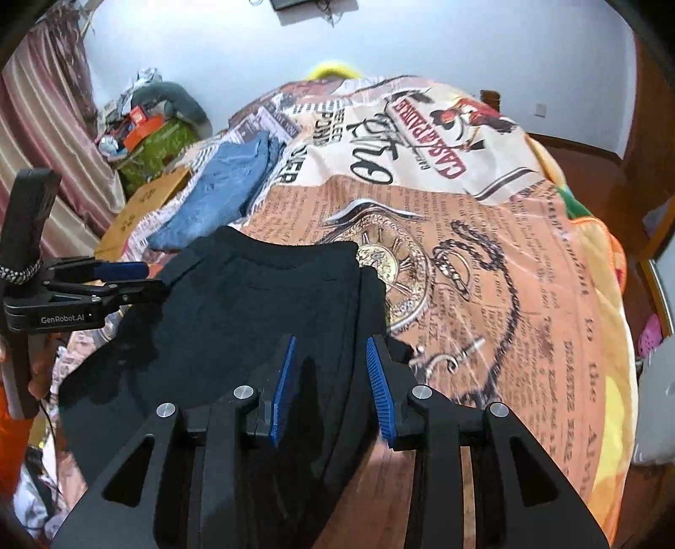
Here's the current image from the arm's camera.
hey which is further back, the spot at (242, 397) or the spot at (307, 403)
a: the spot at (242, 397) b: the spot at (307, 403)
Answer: b
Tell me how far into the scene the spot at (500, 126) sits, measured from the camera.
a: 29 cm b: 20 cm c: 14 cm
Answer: a
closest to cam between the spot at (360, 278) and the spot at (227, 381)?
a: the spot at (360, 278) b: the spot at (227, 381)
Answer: b
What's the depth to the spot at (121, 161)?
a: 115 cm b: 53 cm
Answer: a
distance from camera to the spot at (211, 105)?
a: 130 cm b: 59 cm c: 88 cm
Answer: a
